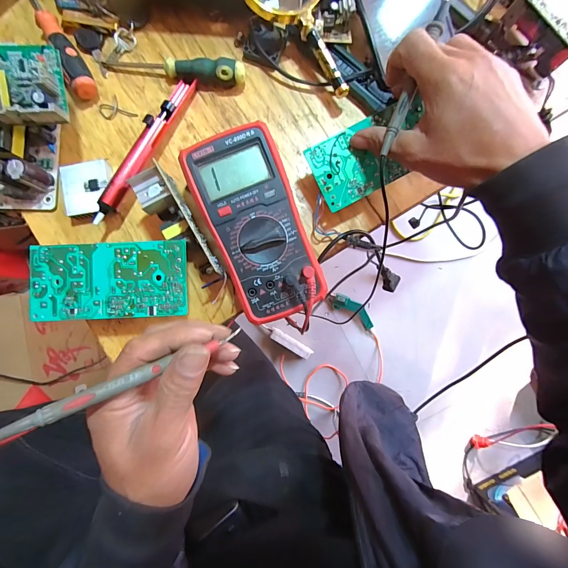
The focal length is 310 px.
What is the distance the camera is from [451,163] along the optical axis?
0.242m

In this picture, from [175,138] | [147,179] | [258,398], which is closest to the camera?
[147,179]

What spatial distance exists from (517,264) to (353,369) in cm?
68.7

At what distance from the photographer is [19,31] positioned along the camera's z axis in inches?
13.66

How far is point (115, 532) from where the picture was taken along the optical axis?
0.204 metres

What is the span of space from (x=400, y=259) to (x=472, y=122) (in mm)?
730

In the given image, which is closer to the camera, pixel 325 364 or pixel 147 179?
pixel 147 179

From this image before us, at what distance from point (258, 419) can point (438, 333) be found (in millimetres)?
628

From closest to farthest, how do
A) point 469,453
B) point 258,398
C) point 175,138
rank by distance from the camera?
point 175,138
point 258,398
point 469,453

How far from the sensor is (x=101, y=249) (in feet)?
0.977

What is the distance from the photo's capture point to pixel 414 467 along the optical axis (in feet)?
1.507

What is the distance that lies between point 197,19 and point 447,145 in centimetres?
31.0

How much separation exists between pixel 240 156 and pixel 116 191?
132 millimetres

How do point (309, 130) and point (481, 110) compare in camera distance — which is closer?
point (481, 110)

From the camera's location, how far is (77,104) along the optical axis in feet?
1.129

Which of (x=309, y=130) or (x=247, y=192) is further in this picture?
(x=309, y=130)

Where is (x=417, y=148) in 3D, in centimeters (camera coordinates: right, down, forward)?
(10.9, -11.0, 25.3)

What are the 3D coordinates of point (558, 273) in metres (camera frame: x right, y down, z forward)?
(0.192, -0.007, 0.218)

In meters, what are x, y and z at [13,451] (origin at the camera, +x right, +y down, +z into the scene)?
(-0.378, 0.234, 0.437)

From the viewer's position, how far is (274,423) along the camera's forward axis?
1.630 feet

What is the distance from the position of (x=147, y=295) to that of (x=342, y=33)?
341 mm

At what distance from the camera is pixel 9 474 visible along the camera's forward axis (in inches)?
17.48

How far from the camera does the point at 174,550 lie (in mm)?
235
